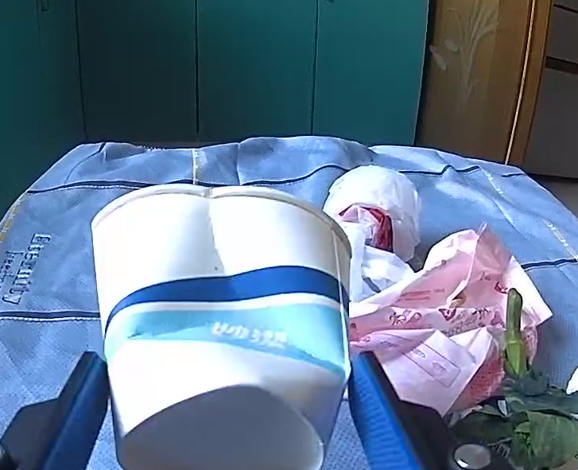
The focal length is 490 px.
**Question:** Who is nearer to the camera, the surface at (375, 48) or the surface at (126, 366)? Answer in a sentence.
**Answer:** Between the surface at (375, 48) and the surface at (126, 366), the one closer to the camera is the surface at (126, 366).

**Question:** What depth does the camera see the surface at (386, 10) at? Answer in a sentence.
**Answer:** The surface at (386, 10) lies at roughly 1.604 m from the camera.

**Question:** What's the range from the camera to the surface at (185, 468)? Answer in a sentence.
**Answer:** From where the picture was taken, the surface at (185, 468) is about 0.106 m away.

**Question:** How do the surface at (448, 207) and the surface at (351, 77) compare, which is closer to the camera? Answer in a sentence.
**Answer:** In the depth comparison of the surface at (448, 207) and the surface at (351, 77), the closer one is the surface at (448, 207).

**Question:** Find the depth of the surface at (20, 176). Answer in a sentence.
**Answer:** The image puts the surface at (20, 176) at a depth of 1.082 m.

